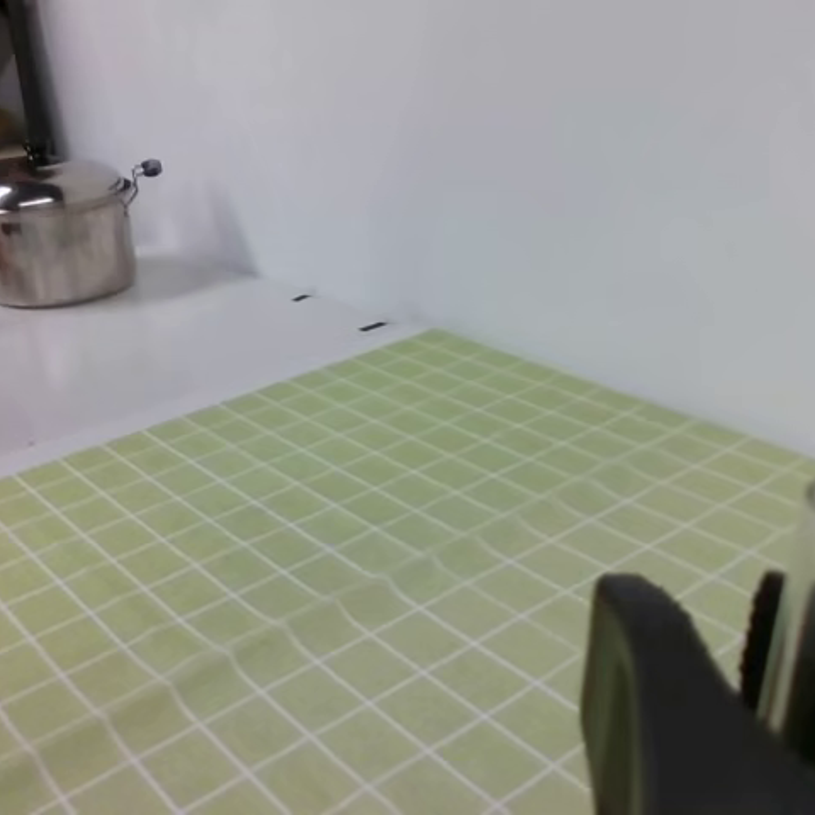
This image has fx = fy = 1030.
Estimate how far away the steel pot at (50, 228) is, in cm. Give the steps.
True span ≈ 18.2 cm
Edge pixels: (51, 165), (53, 306)
Span in the image = √((53 − 51)² + (306 − 165)²) = 141 px
Depth = focal length × true span ÷ span in the image = 1030 × 18.2 ÷ 141 = 133.0 cm
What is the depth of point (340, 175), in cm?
115.7
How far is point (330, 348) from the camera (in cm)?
108.3
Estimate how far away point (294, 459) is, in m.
0.84
